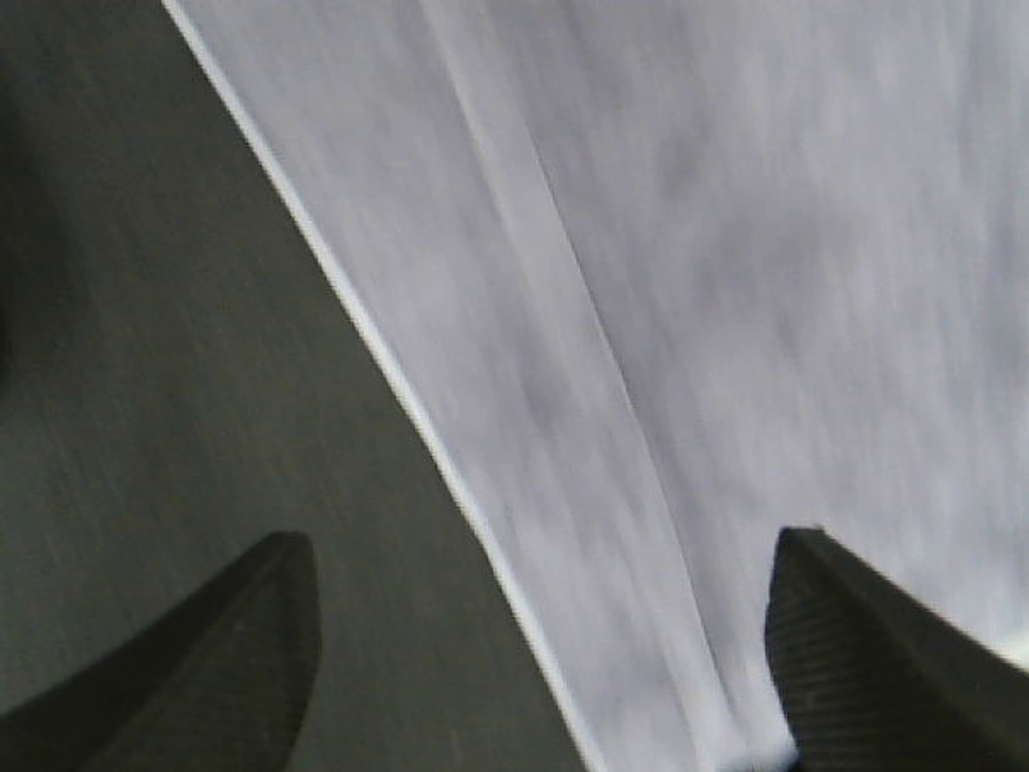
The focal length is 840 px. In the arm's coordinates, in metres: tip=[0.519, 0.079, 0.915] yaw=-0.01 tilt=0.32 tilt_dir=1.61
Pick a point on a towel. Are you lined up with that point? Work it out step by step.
Towel: at (766, 274)
Going straight down, the gripper lands at: (538, 437)
Gap right in the image ≈ 0.078 m
Gap up in the image ≈ 0.059 m
Image right, in the arm's axes = (cos(yaw), sin(yaw)) = (cos(-0.01), sin(-0.01)) = (1.000, -0.010)
Image up, in the arm's axes = (-sin(yaw), cos(yaw)) = (0.010, 1.000)
Move = gap right × image right + gap up × image up = 0.078 × (1.000, -0.010) + 0.059 × (0.010, 1.000) = (0.079, 0.058) m
Target = tip + move = (0.519, 0.079) + (0.079, 0.058) = (0.598, 0.137) m
Length of the move = √(0.079² + 0.058²) = 0.098 m
Lined up (within 0.02 m)? 0.098 ≥ 0.02, so no
